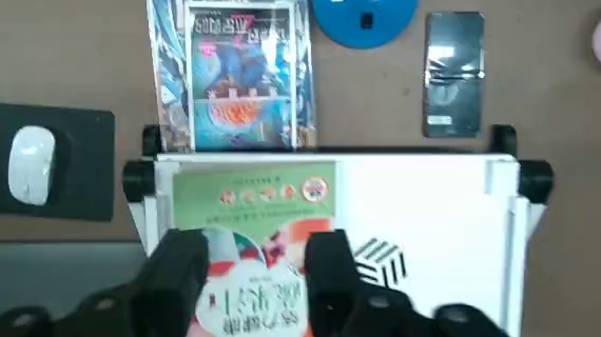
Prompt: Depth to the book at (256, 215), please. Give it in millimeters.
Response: 443

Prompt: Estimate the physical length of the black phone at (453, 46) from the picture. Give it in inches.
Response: 6.5

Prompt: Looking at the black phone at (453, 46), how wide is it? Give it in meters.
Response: 0.080

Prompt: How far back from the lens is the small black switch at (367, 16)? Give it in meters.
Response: 0.510

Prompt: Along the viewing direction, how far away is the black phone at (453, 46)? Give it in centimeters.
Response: 53.9

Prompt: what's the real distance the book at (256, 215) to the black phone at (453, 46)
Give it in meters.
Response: 0.339

